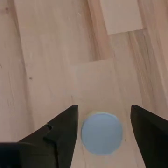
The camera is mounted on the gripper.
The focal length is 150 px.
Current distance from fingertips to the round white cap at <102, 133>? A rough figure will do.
around 0.02 meters
